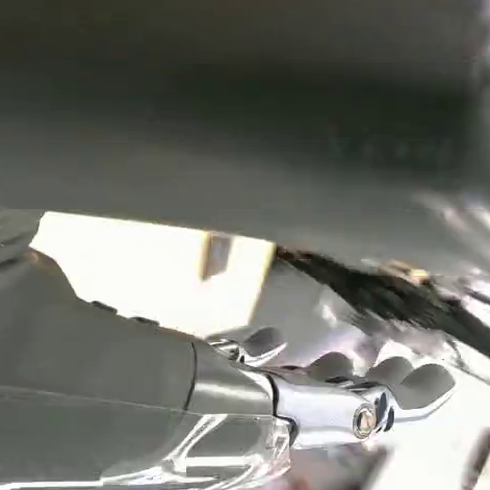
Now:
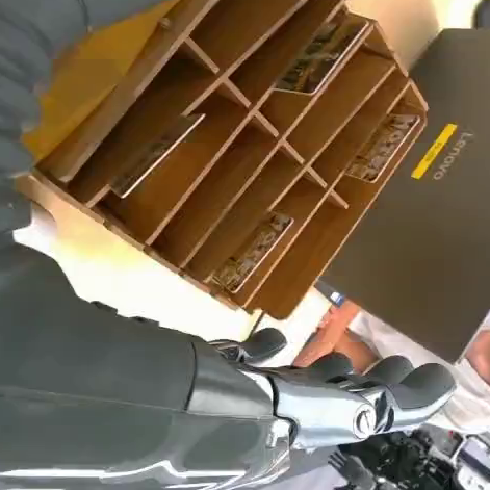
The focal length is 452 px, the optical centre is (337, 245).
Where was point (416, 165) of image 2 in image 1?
out of view
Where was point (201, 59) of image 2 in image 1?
out of view
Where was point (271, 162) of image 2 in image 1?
out of view
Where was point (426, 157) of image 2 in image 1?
out of view
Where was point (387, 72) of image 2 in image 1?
out of view
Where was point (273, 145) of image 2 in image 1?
out of view
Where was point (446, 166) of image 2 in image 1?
out of view
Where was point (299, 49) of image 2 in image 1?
out of view
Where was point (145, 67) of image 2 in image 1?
out of view
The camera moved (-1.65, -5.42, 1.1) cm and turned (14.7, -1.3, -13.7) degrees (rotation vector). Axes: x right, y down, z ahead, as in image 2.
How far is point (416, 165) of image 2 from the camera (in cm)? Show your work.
Same point in image 1: out of view, so can't triangulate
Depth by eye ~ 47.1 cm
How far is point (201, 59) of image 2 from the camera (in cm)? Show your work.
Same point in image 1: out of view, so can't triangulate
Depth by eye ~ 23.5 cm
